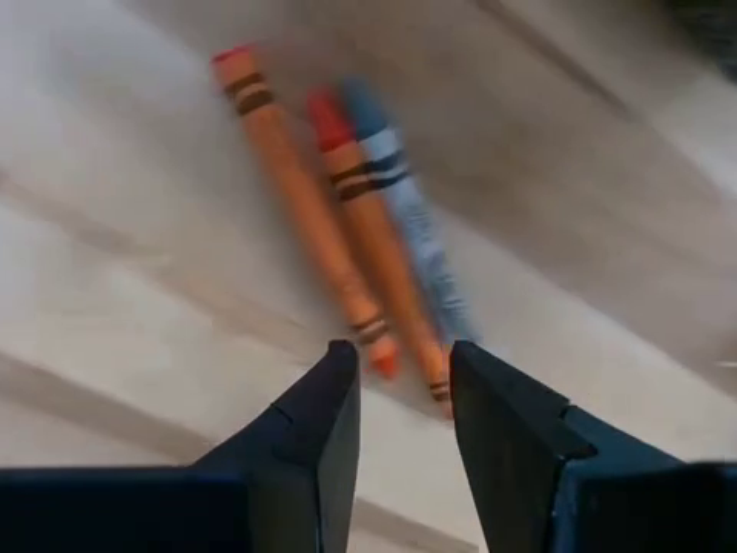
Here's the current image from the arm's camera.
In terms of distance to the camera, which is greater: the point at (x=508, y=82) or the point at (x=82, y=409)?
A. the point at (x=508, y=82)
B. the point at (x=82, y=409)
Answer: B
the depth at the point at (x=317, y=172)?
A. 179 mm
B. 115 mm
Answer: B
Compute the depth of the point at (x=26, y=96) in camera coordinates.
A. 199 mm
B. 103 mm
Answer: B
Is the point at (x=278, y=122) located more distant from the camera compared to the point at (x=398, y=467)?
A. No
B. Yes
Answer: A
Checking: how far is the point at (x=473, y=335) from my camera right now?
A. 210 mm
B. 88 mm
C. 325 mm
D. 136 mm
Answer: D
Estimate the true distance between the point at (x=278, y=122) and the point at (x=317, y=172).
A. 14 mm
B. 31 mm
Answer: A
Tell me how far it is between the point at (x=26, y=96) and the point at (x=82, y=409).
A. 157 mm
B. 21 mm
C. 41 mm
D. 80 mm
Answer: D
